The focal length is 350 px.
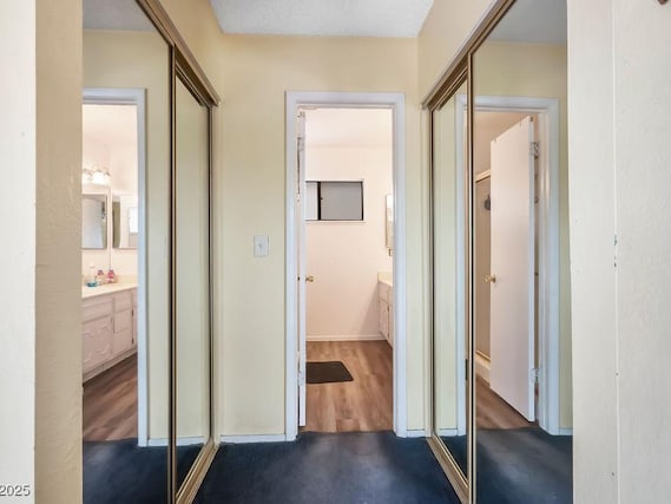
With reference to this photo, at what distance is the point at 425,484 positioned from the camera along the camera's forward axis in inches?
66.8

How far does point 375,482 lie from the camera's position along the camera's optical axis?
1712 mm

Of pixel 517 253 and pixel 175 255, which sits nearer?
pixel 517 253

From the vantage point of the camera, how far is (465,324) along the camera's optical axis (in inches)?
64.0

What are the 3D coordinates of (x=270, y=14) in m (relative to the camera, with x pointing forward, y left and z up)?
(1.92, 0.35, 1.30)

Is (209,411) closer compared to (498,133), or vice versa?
(498,133)

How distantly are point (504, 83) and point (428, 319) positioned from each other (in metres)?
1.32

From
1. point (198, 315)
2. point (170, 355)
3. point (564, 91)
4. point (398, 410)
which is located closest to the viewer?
point (564, 91)

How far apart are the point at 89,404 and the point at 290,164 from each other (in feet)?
5.09

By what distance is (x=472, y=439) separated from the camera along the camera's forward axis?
5.00ft

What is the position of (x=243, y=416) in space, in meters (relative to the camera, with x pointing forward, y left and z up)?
(2.08, 0.55, -0.98)

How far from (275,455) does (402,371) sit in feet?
2.83

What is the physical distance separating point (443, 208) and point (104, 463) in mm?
1758

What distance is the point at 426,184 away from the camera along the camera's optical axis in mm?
2091

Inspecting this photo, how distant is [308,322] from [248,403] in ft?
7.62

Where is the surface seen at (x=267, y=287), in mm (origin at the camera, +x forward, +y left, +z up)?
(2089, 408, -212)

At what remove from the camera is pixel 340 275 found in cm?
438

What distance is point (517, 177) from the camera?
3.87ft

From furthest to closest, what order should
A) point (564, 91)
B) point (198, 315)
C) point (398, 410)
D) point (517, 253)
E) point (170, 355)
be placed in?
1. point (398, 410)
2. point (198, 315)
3. point (170, 355)
4. point (517, 253)
5. point (564, 91)

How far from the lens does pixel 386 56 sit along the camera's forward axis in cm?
212

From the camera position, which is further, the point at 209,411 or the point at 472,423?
the point at 209,411

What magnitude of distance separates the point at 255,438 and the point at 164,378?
942mm

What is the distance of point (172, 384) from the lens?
4.75ft
